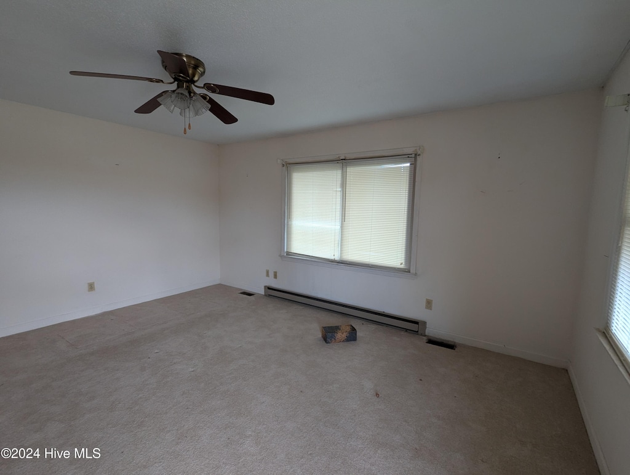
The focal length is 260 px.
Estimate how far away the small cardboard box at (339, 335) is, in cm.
274.2
